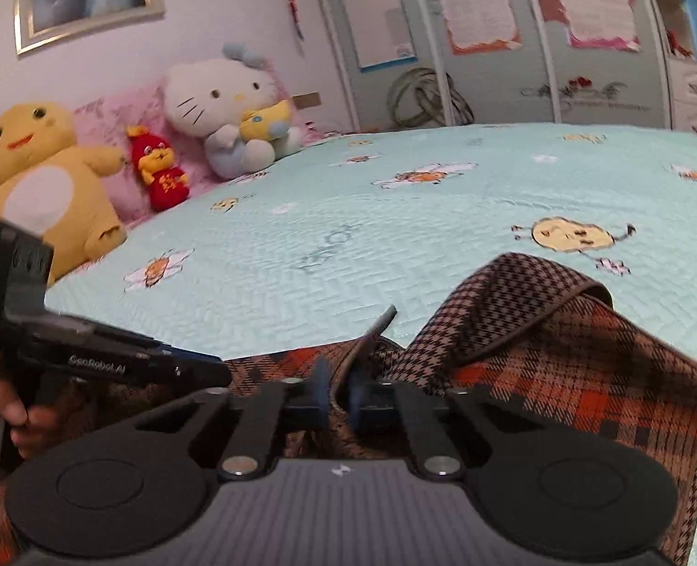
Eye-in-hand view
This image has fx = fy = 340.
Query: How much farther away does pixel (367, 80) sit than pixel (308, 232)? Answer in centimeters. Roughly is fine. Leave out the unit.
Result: 155
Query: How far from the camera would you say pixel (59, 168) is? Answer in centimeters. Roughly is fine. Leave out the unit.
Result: 66
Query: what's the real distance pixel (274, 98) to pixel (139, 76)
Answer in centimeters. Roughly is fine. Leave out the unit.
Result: 65
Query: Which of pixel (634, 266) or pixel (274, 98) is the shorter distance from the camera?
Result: pixel (634, 266)
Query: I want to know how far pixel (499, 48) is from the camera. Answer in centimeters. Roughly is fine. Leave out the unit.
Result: 145
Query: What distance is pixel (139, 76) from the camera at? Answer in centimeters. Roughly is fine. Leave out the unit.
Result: 109
